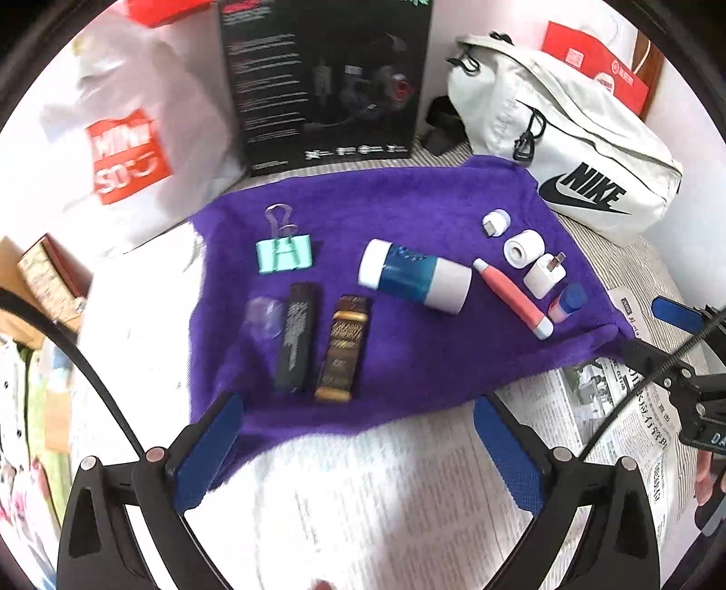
Input: From this vantage point, how far off is the spot at (215, 95)?
A) 38.8 cm B) 18.7 cm
Output: B
Input: Could you estimate how far the spot at (352, 195) is from the camera?
A) 7.8 cm B) 44.2 cm C) 24.8 cm D) 13.9 cm
Output: C
Input: What's the camera's distance to the spot at (384, 352)?
A) 10.3 cm B) 19.0 cm
Output: B
Input: Find the distance between the spot at (385, 361) and the camera.
A) 12.4 cm B) 28.2 cm C) 42.6 cm D) 18.7 cm
Output: D
Input: Under 30 cm from the camera, the spot at (261, 511)?
A) No B) Yes
Output: B
